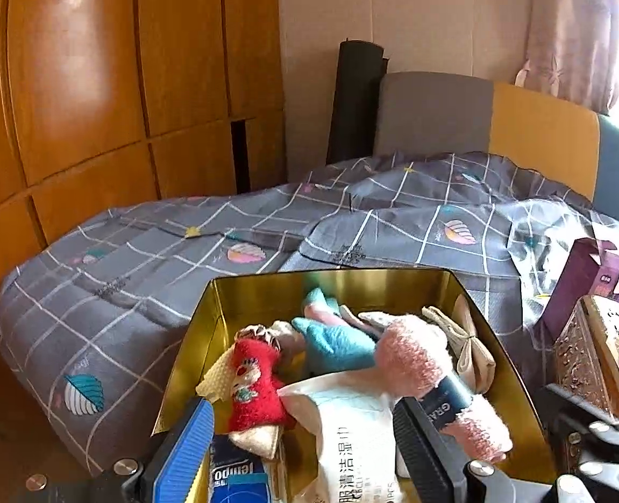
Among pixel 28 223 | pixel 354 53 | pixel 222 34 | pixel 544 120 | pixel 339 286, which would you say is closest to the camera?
pixel 339 286

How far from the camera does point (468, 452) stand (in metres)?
0.160

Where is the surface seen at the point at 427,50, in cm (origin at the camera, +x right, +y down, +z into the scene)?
(45.4, -81.4, 107.3)

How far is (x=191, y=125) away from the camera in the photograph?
97.9cm

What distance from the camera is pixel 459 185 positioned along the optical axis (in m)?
0.720

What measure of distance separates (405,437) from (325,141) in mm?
1474

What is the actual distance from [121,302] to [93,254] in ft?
0.773

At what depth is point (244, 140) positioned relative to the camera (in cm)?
120.8

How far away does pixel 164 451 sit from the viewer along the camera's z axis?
0.072 metres

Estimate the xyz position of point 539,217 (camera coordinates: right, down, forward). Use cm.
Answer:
(50.4, -9.9, 60.3)

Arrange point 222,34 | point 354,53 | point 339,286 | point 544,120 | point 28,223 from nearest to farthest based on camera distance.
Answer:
1. point 339,286
2. point 28,223
3. point 544,120
4. point 222,34
5. point 354,53

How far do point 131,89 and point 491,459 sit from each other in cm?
101.8

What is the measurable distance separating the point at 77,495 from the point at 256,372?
0.549 feet

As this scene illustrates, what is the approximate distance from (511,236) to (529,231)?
50 mm

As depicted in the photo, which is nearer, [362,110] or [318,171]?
[318,171]

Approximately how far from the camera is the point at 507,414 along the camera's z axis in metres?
0.212

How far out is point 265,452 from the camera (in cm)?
17.6

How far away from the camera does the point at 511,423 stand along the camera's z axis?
0.205 meters

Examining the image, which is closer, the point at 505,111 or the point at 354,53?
the point at 505,111

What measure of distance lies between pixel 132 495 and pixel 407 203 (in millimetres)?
656

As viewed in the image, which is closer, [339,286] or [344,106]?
[339,286]

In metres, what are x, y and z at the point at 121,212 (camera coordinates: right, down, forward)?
(-0.483, -0.119, 0.759)

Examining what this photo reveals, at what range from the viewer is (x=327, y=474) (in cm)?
15.8
